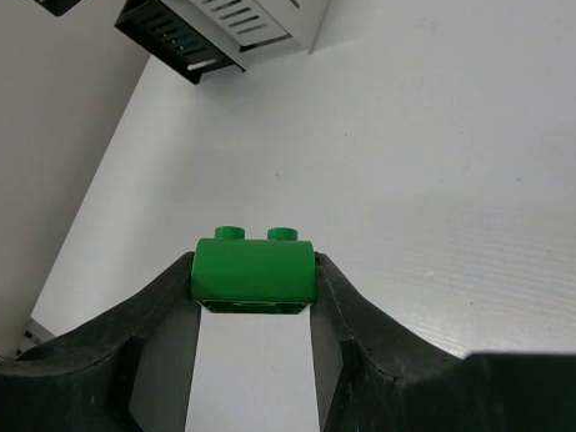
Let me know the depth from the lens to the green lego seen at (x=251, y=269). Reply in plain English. Depth: 0.126 m.
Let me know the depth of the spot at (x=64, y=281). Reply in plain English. Depth: 0.689 m.
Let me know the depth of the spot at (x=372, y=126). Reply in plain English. Depth: 0.404 m.
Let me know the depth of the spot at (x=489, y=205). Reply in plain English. Depth: 0.309 m.
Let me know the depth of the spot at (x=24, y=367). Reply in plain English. Depth: 0.060 m.
